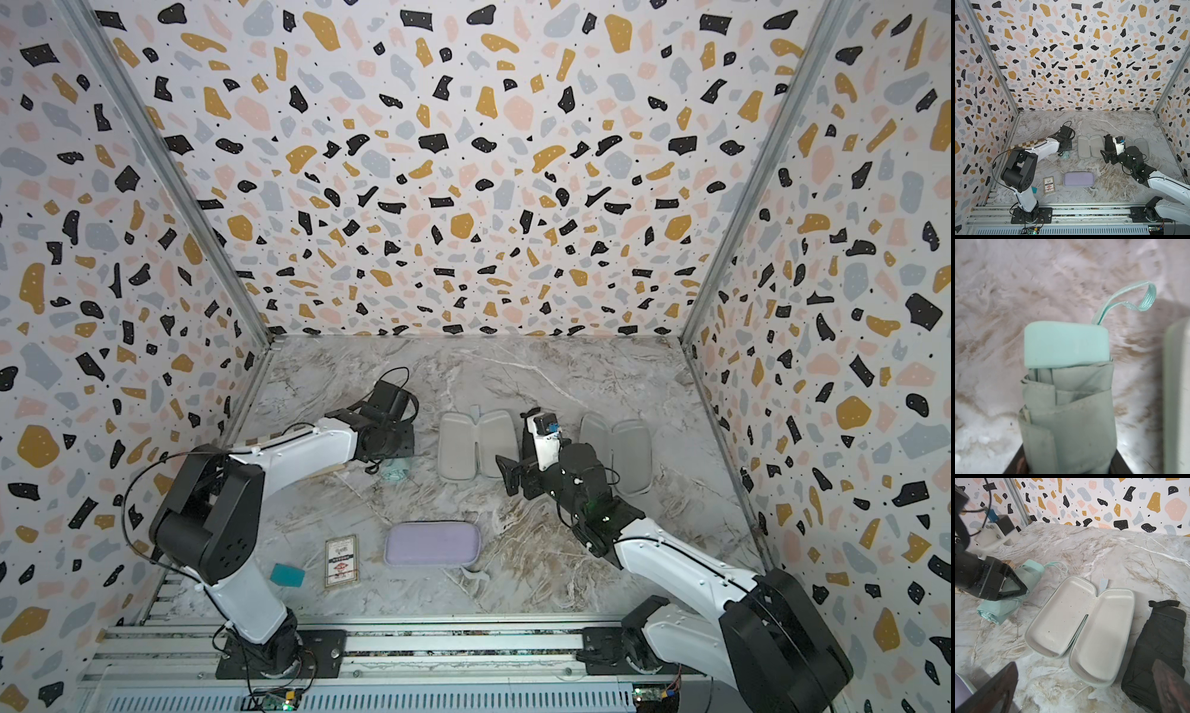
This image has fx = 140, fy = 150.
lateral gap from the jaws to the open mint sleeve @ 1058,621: Left 6.1cm
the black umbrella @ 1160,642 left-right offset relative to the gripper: Right 11.0cm
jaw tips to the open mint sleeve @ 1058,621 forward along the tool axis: 17.4cm
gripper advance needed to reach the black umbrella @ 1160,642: 9.0cm
